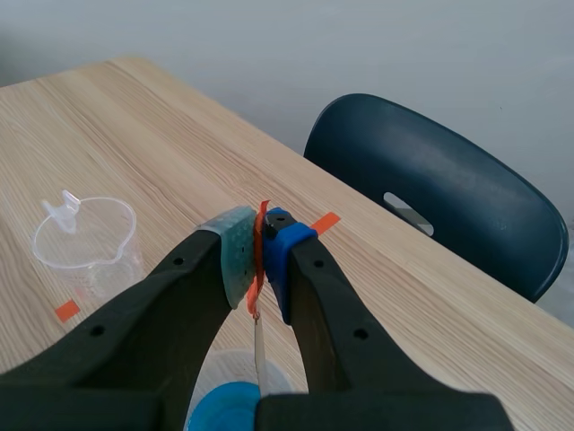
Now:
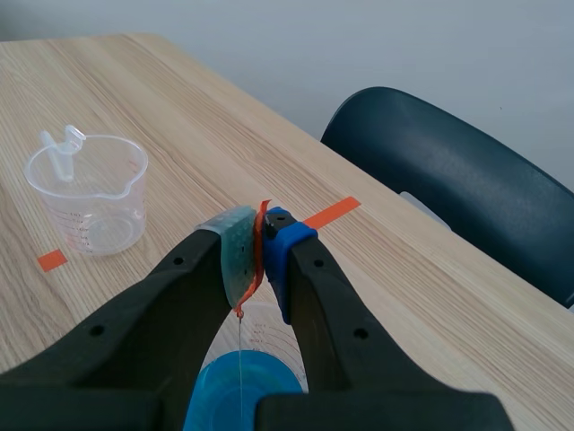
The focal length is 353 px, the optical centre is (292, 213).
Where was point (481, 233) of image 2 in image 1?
[459, 231]
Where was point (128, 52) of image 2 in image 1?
[114, 82]
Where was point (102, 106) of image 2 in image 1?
[95, 146]
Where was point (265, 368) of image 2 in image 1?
[252, 395]
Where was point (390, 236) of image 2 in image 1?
[368, 249]
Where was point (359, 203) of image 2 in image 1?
[338, 218]
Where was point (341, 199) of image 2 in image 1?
[321, 216]
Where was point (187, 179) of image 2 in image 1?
[179, 214]
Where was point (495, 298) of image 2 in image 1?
[466, 300]
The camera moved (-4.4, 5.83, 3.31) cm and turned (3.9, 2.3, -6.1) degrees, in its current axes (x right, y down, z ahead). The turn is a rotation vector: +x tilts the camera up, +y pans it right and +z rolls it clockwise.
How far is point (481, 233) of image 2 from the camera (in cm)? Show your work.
In image 1: (459, 231)
Lens distortion: small
With the camera's turn undone = (459, 231) rotated by (-3.9, -2.3, 6.1) degrees = (439, 271)
Parallax in x = 439 - 481 = -42 px
Pixels from centre = 439 - 292 = 147 px
Depth = (focal length * move right - pixels from centre * move ahead) / parallax = (353 * (-4.4) - 147 * 3.31) / (-42) = (-1553.2 - 486.57) / (-42) = -2039.77 / (-42) = 48.6 cm
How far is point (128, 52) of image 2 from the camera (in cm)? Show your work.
In image 1: (114, 82)
Lens distortion: small
With the camera's turn undone = (114, 82) rotated by (-3.9, -2.3, 6.1) degrees = (114, 88)
Parallax in y = 88 - 52 = 36 px
Pixels from centre = 88 - 213 = -125 px
Depth = (focal length * move down - pixels from centre * move ahead) / parallax = (353 * 5.83 - (-125) * 3.31) / 36 = (2057.99 - (-413.75)) / 36 = 2471.74 / 36 = 68.7 cm
